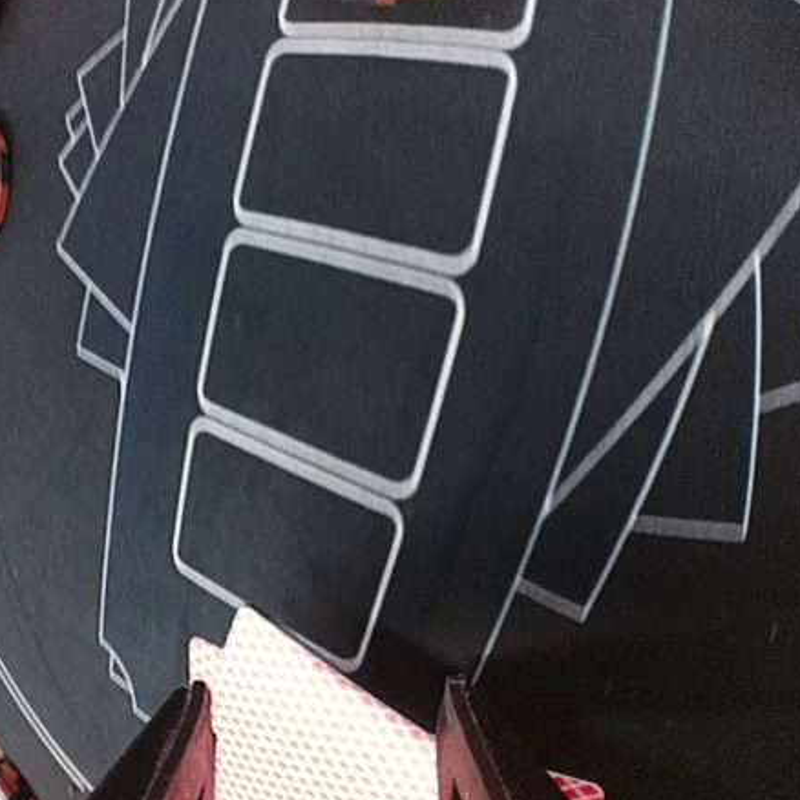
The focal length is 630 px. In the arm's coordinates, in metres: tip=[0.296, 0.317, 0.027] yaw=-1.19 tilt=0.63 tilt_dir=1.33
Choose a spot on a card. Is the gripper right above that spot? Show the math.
Card: at (305, 746)
Spot straight below the gripper: (360, 684)
Gap right in the picture ≈ -0.012 m
Gap up in the picture ≈ -0.018 m
Picture right, in the arm's axes = (cos(yaw), sin(yaw)) = (cos(-1.19), sin(-1.19)) = (0.372, -0.928)
Picture up, in the arm's axes = (-sin(yaw), cos(yaw)) = (0.928, 0.372)
Move = gap right * picture right + gap up * picture up = -0.012 * (0.372, -0.928) + (-0.018) * (0.928, 0.372) = (-0.021, 0.004) m
Goal = tip + move = (0.296, 0.317) + (-0.021, 0.004) = (0.275, 0.321) m
Distance to move = sqrt((-0.021)^2 + 0.004^2) = 0.021 m
Lined up (within 0.02 m)? 0.021 >= 0.02, so no
